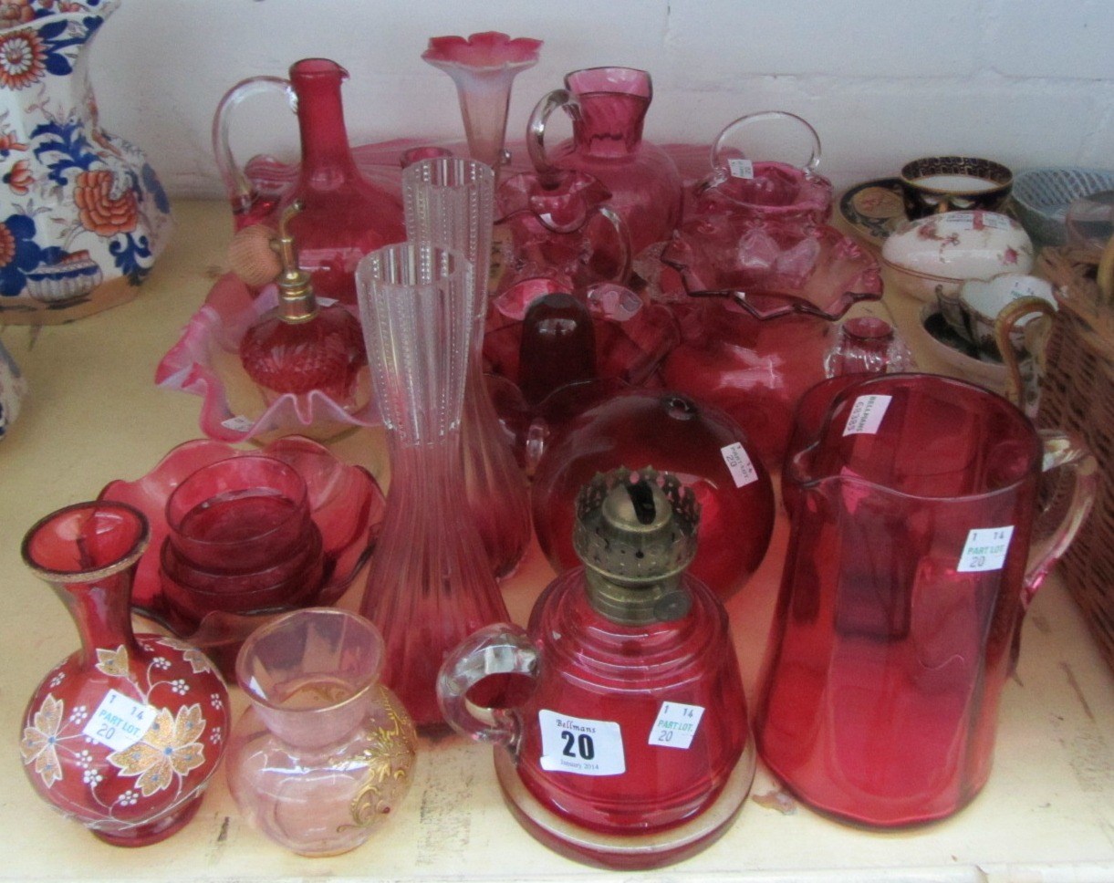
In this picture, how far from the camera is the pink frilled glass dish seen at column 328, row 513?
Options: 82.2 centimetres | 8.1 centimetres | 37.9 centimetres | 17.5 centimetres
82.2 centimetres
how big is the cranberry glass jug seen at column 909, row 591 lengthwise
Options: 10.6 centimetres | 20.3 centimetres
20.3 centimetres
Compute the real length of the cream ceramic dish seen at column 955, row 252.
Options: 10.6 centimetres | 15.9 centimetres
10.6 centimetres
Not the length, the width: how wide is the cranberry glass vase with enamel flowers seen at column 117, row 691?
Options: 18.1 centimetres | 8.5 centimetres
8.5 centimetres
Which one is physically bigger: the tall cranberry glass vase seen at column 423, row 467, or the cranberry glass vase with enamel flowers seen at column 117, row 691?
Options: the tall cranberry glass vase | the cranberry glass vase with enamel flowers
the tall cranberry glass vase
Please tell me the depth of the cranberry glass vase with enamel flowers seen at column 117, row 691 as seen from the camera.
Options: 66.0 centimetres | 117.0 centimetres | 207.4 centimetres
66.0 centimetres
